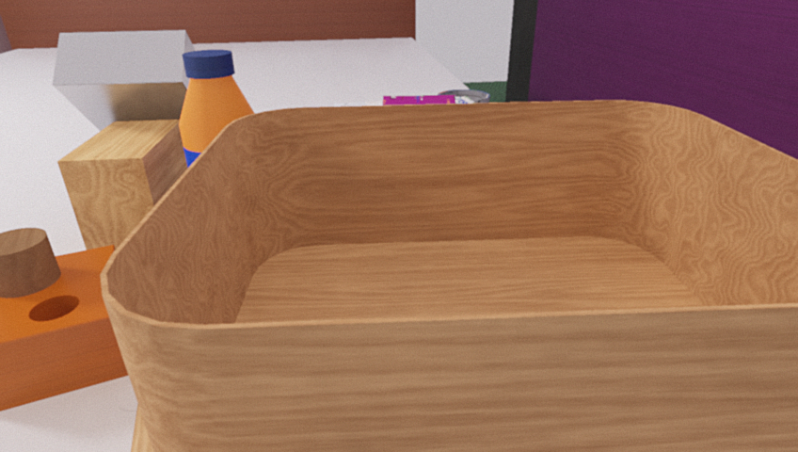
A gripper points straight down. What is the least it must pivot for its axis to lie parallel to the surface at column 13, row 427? 90°
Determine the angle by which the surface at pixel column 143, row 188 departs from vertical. 0°
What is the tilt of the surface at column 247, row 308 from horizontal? 1°
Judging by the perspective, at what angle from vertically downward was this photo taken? 63°
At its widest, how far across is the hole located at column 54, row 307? 0.022 metres
